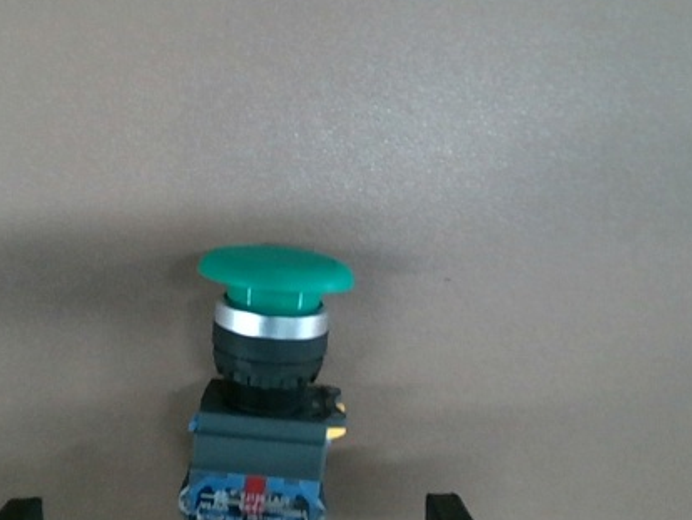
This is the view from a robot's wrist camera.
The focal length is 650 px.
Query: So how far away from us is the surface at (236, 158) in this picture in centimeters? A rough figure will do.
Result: 18
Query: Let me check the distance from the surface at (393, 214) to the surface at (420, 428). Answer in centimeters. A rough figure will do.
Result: 6
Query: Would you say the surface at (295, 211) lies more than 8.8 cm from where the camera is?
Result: Yep.
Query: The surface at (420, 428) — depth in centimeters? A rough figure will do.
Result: 19
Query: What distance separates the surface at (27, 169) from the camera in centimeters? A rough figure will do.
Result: 17
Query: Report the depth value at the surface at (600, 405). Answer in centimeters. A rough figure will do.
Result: 20
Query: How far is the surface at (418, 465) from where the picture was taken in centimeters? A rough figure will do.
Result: 19
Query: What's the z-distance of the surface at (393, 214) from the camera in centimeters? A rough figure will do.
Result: 18
